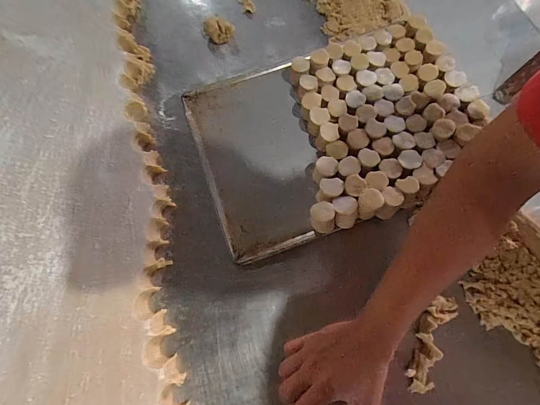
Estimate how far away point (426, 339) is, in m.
0.400
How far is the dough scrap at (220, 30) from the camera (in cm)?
56.9
